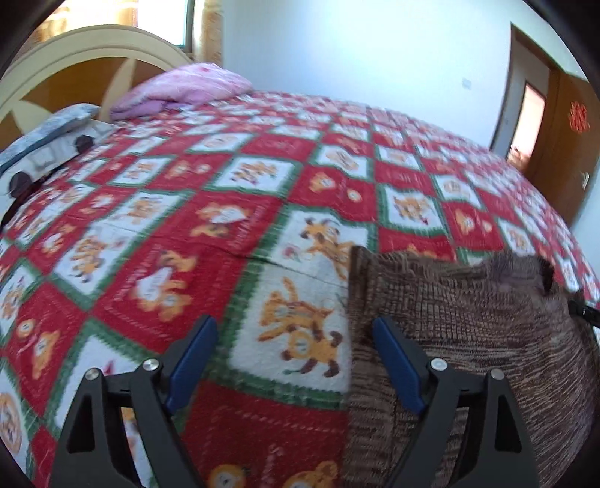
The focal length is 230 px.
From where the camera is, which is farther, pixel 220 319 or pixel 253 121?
pixel 253 121

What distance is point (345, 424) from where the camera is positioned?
8.8 centimetres

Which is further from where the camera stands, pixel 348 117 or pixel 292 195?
pixel 348 117

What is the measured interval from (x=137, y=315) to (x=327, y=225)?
0.162 m

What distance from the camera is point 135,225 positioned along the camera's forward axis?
0.577 feet

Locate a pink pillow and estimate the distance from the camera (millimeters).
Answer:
(187, 86), 623 millimeters

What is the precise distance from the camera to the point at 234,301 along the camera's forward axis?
13.1 cm

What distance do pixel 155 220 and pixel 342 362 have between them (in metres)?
0.189

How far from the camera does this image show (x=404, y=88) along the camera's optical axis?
4.421ft

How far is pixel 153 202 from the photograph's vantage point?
0.205 m

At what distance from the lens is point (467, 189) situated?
285mm

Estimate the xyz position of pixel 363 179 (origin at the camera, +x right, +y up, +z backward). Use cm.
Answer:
(8.9, 9.7, -27.1)

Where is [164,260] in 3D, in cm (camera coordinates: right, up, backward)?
(-9.2, -0.3, -14.8)

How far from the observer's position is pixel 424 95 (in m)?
1.333

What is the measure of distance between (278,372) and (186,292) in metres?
0.074

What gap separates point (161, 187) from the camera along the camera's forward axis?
228mm

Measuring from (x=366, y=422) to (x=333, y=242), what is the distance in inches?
5.17

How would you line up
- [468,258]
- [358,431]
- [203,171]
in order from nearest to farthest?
1. [358,431]
2. [468,258]
3. [203,171]
